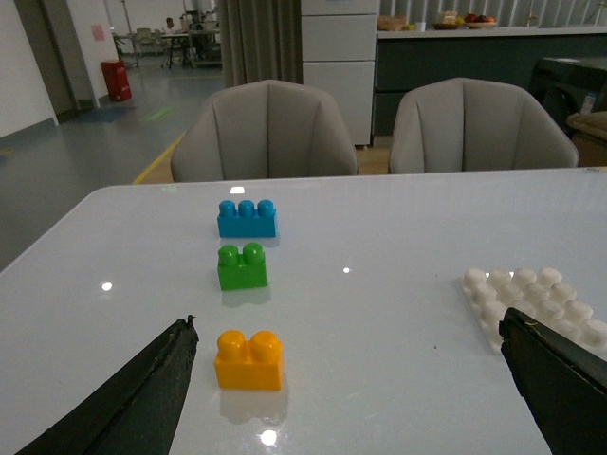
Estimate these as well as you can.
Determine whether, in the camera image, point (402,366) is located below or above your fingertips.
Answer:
Below
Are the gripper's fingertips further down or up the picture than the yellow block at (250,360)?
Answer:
Up
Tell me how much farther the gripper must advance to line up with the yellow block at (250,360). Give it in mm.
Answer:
179 mm
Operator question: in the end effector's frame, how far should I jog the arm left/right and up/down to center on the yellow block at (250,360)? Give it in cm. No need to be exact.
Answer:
Left by 6 cm, down by 22 cm
